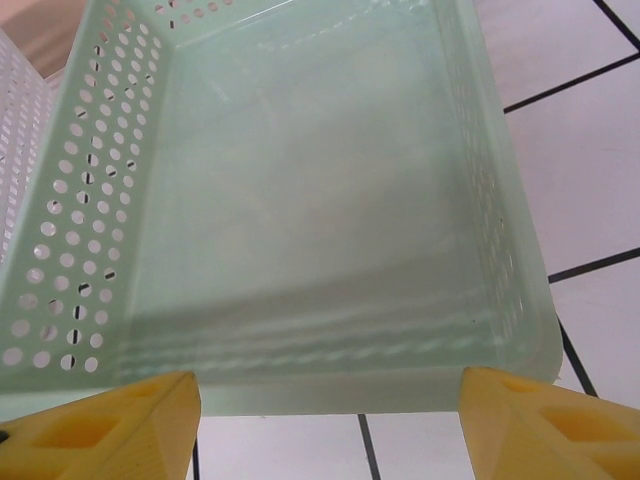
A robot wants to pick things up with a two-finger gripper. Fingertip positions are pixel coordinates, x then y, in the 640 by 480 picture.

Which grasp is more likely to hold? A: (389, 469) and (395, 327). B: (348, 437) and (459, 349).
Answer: A

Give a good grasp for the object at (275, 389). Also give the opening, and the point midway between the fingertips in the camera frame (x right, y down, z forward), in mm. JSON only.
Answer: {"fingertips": [[341, 350], [345, 445]], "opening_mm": 34, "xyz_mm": [9, 58, 151]}

